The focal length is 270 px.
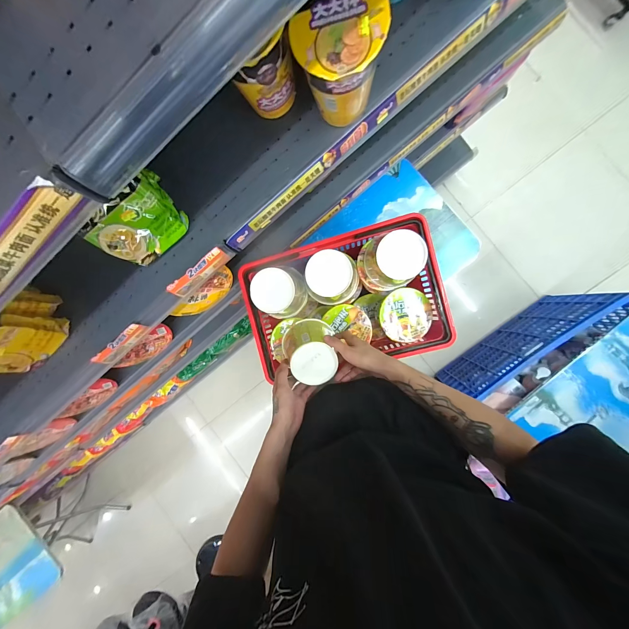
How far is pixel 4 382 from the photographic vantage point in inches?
22.92

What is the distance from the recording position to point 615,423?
84.0 cm

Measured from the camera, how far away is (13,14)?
8.12 inches

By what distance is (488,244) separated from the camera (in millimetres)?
1248

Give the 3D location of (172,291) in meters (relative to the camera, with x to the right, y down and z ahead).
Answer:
(-0.270, -0.044, 0.506)

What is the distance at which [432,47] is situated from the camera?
42.7 centimetres

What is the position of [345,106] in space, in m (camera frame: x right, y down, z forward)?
(0.049, -0.328, 0.419)

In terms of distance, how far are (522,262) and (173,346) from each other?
5.665 ft

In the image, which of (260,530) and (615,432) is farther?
(615,432)

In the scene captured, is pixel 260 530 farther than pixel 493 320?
No

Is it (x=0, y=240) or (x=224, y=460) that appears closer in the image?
(x=0, y=240)

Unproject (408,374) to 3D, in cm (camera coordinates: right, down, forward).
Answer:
(16.2, 10.4, 45.9)

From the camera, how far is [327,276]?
585 mm

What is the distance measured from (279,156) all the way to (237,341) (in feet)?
2.92

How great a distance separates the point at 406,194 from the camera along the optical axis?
2.741 ft

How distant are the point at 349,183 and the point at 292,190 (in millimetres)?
272

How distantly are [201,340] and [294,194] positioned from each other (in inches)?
29.60

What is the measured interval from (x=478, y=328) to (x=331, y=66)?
128.5 centimetres

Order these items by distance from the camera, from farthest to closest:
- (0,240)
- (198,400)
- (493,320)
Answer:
(198,400) → (493,320) → (0,240)

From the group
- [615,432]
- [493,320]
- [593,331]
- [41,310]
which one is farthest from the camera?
[493,320]

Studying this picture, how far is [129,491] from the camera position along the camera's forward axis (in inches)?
62.77

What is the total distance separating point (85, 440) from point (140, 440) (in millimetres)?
543

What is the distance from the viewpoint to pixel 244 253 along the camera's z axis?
2.403 ft
